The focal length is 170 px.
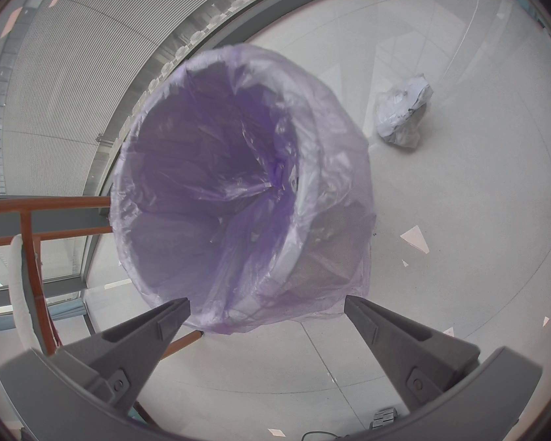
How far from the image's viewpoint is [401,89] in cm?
18.7

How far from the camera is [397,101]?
197 millimetres

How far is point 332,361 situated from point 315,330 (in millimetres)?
97

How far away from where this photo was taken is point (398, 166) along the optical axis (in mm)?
256

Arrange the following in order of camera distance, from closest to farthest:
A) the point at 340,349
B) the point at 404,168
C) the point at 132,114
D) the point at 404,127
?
the point at 404,127 → the point at 404,168 → the point at 340,349 → the point at 132,114

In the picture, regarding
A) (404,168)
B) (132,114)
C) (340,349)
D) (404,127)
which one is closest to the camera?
(404,127)

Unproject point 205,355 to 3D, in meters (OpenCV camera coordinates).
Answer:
(-0.231, 0.454, 0.458)

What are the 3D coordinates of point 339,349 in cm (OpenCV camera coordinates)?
(14.3, 28.3, 31.2)

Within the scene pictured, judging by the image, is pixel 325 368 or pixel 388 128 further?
pixel 325 368

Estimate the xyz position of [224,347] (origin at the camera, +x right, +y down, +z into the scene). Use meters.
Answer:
(-0.148, 0.379, 0.425)

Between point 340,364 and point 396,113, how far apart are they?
50.6 centimetres

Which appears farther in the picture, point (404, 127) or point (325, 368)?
point (325, 368)

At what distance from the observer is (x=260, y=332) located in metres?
0.38

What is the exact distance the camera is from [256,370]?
15.18 inches

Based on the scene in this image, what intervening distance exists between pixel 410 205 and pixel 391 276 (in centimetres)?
13.3

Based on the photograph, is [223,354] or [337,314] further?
[223,354]

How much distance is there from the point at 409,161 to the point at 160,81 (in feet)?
2.36

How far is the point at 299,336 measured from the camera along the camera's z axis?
34.5 centimetres

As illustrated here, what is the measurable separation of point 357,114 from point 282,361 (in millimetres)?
577

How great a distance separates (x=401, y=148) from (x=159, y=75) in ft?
2.27

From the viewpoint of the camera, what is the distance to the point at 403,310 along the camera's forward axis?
265mm

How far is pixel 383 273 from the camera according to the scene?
280 mm

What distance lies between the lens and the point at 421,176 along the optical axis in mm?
241
